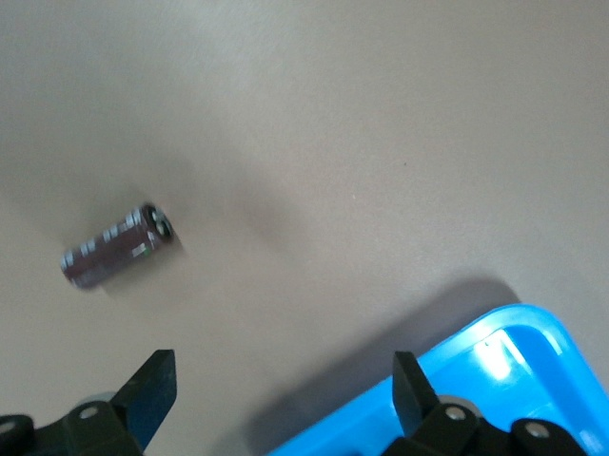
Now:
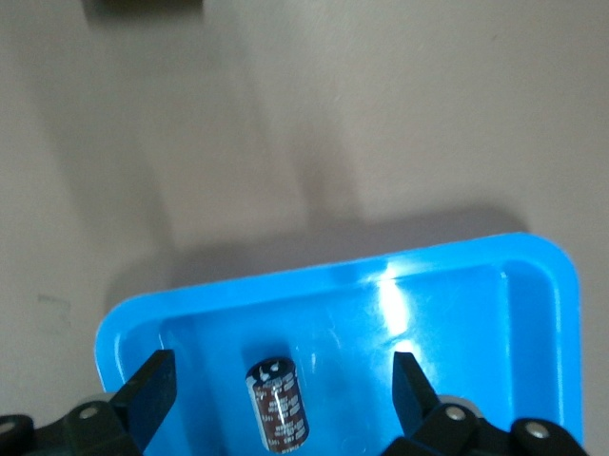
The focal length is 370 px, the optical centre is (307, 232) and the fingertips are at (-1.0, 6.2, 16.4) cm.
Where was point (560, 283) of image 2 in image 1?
[557, 339]
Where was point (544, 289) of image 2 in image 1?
[548, 345]
